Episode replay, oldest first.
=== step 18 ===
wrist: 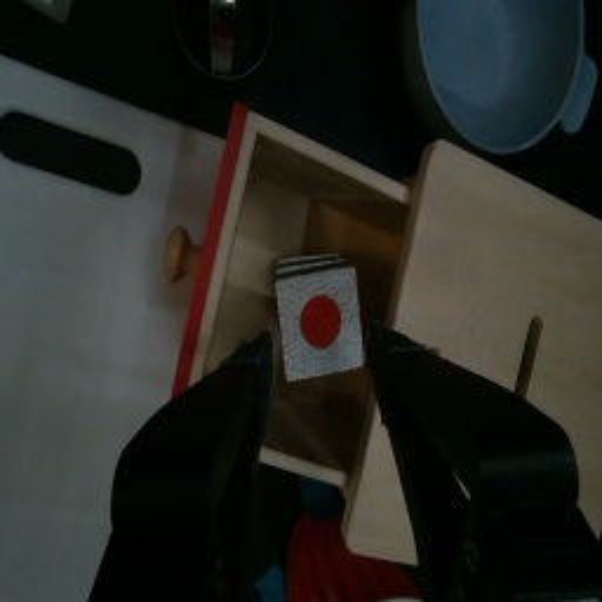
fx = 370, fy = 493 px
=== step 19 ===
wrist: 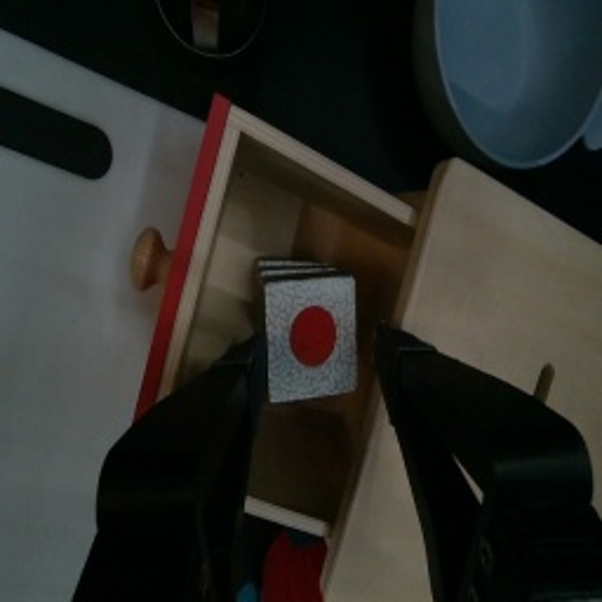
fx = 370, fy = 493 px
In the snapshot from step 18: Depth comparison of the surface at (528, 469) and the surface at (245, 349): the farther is the surface at (245, 349).
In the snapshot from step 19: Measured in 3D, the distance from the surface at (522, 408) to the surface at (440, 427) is 1.9 cm.
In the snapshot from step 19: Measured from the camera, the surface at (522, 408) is 8.1 cm away.
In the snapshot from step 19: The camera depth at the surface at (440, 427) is 9.3 cm.
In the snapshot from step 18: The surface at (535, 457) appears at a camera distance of 7.2 cm.
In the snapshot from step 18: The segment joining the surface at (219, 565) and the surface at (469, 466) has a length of 5.4 cm.
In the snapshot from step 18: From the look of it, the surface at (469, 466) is 7.5 cm from the camera.
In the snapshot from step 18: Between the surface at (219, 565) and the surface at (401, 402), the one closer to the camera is the surface at (219, 565).
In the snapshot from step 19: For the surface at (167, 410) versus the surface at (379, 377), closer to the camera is the surface at (167, 410).
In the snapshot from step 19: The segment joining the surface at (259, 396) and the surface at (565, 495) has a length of 9.6 cm.
